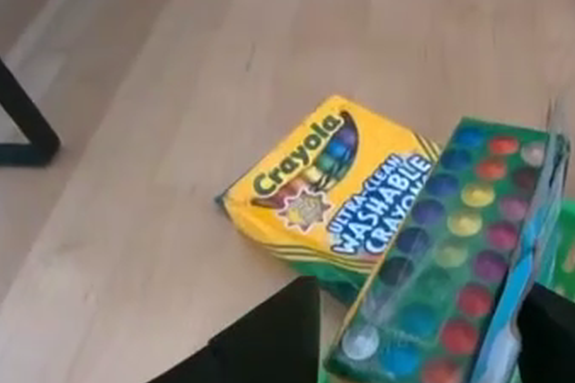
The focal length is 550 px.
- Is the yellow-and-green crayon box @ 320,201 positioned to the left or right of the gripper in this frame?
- Compared with the jaws, the yellow-and-green crayon box @ 320,201 is off to the left.
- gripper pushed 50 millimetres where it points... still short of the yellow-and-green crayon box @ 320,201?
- yep
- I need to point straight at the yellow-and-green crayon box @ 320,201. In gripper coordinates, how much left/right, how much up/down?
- In the gripper frame, pointing the fingers straight at the yellow-and-green crayon box @ 320,201 calls for a shift of 28 millimetres left and 21 millimetres down.
